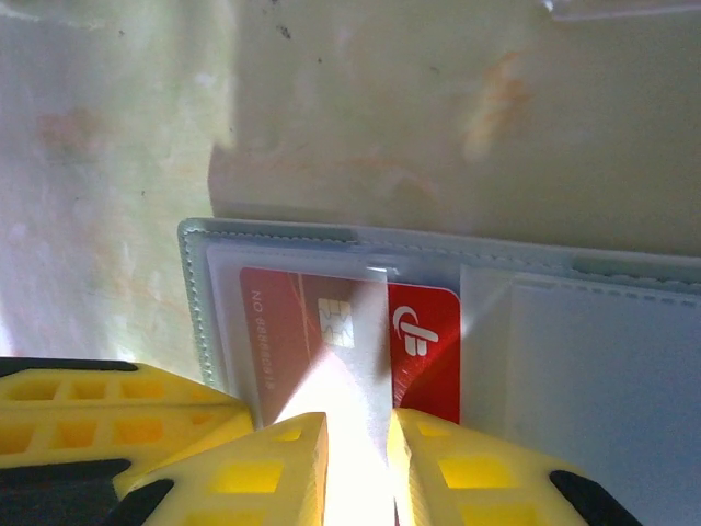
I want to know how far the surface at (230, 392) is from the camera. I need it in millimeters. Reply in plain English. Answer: It's about 131 millimetres away.
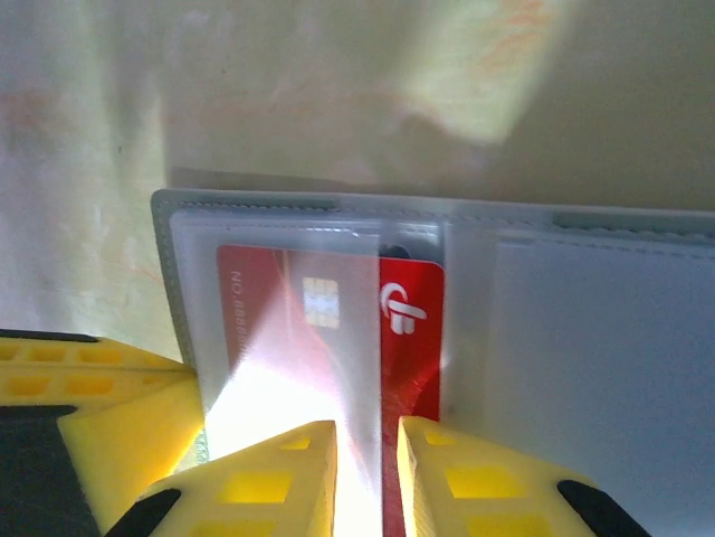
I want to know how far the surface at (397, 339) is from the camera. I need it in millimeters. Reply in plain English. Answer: It's about 87 millimetres away.
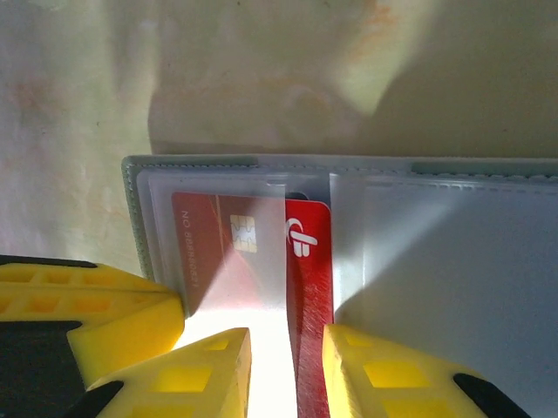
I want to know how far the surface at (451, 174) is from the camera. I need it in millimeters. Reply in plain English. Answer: It's about 72 millimetres away.
